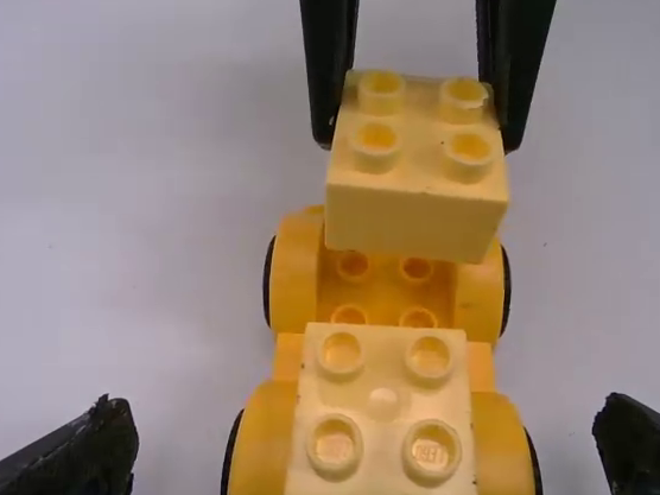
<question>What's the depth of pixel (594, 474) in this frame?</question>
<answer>The camera is 10.8 centimetres from pixel (594, 474).</answer>
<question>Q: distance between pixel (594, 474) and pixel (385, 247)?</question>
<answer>~8.0 centimetres</answer>
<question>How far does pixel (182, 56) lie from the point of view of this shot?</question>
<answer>It's about 22.5 centimetres away.</answer>
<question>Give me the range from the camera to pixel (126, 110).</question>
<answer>Around 20.2 centimetres.</answer>
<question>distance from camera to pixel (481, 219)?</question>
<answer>That's 8.2 centimetres.</answer>
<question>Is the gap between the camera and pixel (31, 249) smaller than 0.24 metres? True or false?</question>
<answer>true</answer>
